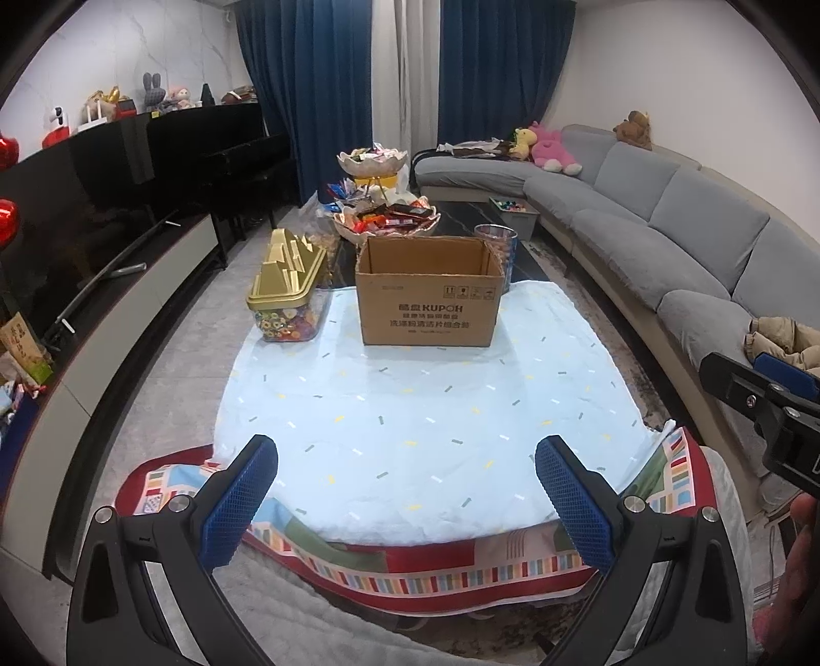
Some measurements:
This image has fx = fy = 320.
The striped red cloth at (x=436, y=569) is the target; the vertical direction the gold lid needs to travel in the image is down.
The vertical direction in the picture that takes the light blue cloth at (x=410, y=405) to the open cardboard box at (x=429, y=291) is up.
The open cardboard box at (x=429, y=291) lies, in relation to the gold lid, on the right side of it in the image.
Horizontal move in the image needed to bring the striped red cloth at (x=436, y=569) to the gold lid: left.
